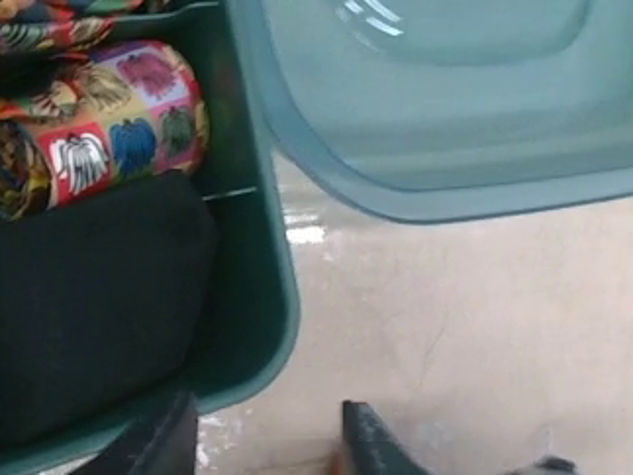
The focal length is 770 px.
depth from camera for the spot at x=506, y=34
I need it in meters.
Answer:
Around 0.410 meters.
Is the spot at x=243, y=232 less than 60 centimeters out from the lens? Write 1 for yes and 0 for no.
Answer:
1
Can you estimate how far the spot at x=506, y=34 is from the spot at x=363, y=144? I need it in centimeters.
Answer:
Around 11.0 centimeters.
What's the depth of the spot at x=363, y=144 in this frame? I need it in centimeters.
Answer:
Around 36.5 centimeters.
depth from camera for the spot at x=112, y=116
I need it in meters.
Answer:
Around 0.229 meters.
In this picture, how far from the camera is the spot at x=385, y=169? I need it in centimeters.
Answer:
Around 37.1 centimeters.
